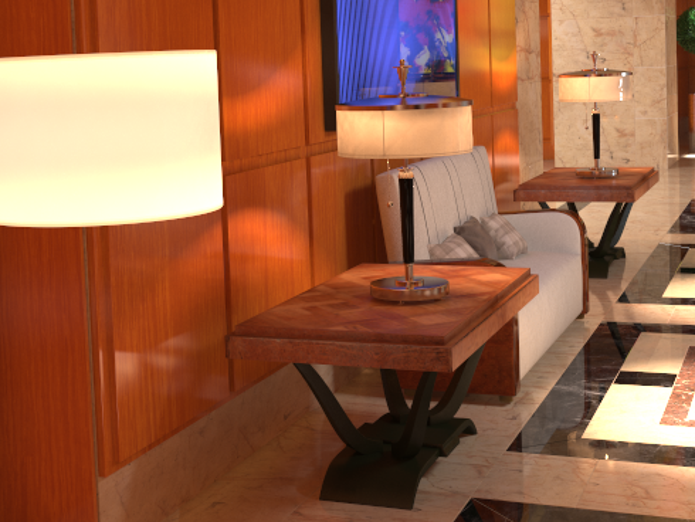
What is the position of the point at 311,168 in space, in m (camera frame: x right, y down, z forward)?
(-0.15, -0.37, 5.03)

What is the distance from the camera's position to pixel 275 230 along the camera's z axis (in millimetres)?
4694

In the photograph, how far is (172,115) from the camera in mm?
1421

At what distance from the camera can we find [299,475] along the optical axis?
440 cm

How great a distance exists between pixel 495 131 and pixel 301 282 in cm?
343

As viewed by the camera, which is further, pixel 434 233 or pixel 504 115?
pixel 504 115

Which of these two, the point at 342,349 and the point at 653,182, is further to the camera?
the point at 653,182

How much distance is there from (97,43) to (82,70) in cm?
216

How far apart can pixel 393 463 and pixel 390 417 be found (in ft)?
1.69

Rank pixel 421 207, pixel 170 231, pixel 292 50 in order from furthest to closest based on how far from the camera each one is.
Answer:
pixel 421 207, pixel 292 50, pixel 170 231

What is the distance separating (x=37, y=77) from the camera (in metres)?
1.37

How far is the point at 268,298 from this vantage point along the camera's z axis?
4645 mm

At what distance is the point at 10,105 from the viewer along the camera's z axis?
54.9 inches

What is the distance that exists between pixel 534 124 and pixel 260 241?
5.25m

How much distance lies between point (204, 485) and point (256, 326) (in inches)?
27.1

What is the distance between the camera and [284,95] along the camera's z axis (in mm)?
4746

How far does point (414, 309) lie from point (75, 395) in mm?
1152

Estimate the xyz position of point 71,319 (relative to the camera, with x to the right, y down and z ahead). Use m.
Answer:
(-0.78, 0.17, 3.54)

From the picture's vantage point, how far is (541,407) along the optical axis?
5169mm

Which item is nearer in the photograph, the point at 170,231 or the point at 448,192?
the point at 170,231

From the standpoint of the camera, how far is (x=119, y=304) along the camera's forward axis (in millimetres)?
3613

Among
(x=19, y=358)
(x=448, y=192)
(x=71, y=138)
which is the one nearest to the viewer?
(x=71, y=138)

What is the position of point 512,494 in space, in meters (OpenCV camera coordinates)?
(0.53, 0.75, 4.18)
